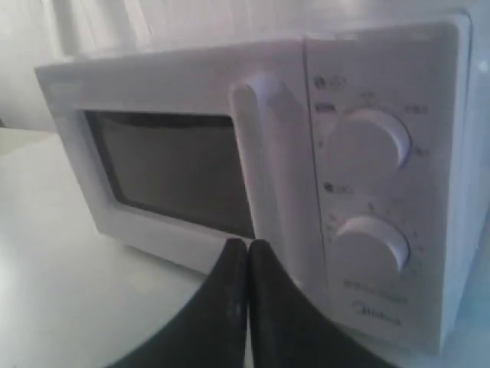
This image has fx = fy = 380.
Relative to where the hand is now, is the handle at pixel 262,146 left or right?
right
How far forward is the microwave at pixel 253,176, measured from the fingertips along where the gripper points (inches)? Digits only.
5.6
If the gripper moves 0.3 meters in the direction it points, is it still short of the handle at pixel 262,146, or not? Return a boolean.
false
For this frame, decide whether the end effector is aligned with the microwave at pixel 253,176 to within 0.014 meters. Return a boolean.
false
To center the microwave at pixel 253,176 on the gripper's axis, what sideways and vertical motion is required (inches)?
right 0.3, then down 1.0
